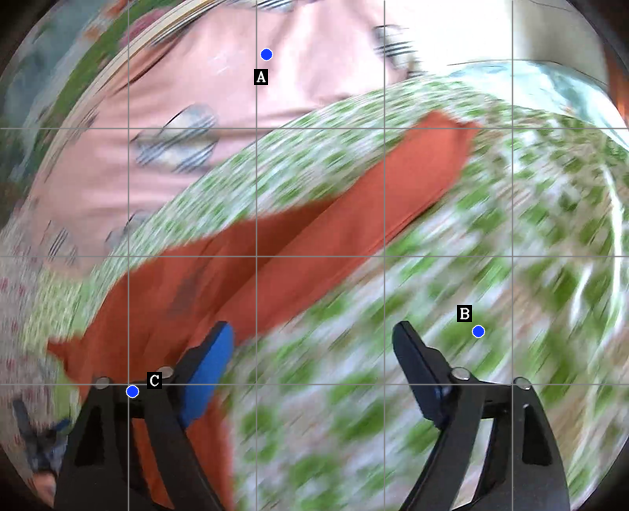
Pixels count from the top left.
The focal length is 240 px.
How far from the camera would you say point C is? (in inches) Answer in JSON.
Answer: {"answer_in": 2.2}
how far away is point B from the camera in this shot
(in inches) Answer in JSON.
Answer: {"answer_in": 4.8}
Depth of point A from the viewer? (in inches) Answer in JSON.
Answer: {"answer_in": 14.7}
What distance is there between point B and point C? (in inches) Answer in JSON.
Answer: {"answer_in": 7.0}
